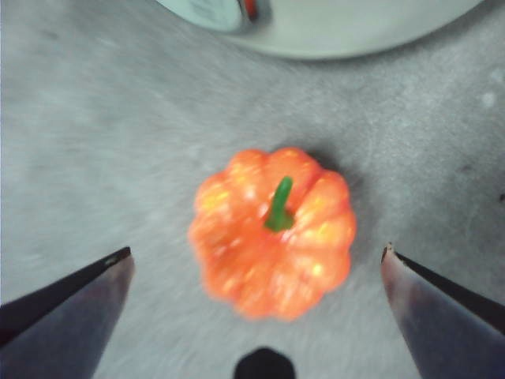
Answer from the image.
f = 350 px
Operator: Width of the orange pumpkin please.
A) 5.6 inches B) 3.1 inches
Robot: B)
